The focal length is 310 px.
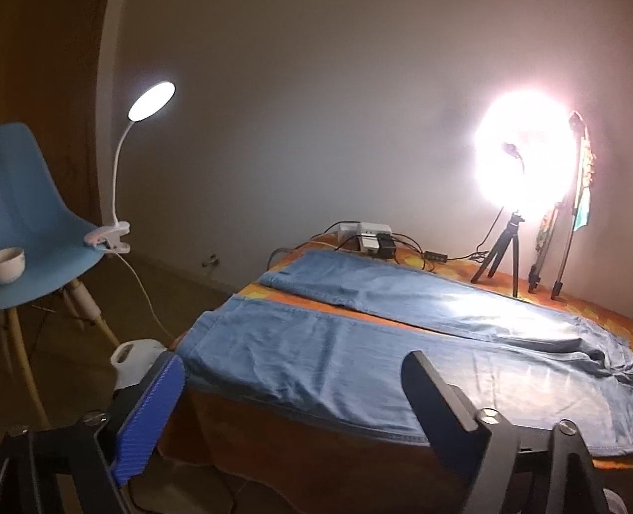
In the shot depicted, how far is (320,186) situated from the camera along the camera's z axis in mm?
893

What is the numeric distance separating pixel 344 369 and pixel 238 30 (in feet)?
3.429

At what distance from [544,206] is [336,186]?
0.606 metres

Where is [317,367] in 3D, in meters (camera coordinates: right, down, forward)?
(0.003, 0.145, 0.382)

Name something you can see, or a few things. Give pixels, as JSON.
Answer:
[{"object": "blue chair", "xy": [11, 218]}]

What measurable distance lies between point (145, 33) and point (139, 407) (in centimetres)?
151.7

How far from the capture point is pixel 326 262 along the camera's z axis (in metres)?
0.704

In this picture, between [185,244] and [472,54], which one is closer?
[472,54]

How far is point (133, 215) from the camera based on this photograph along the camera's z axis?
1326mm

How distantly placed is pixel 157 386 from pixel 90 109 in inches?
67.14

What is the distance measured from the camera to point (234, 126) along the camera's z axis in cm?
93.0

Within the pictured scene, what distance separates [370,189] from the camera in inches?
33.00

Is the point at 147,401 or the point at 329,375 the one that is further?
the point at 329,375

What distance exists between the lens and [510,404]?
0.315 m

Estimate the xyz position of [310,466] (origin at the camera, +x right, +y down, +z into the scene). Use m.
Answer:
(-0.004, 0.298, 0.357)

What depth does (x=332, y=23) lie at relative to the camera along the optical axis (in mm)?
682

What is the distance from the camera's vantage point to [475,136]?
0.666m

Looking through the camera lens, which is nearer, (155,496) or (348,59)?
(155,496)
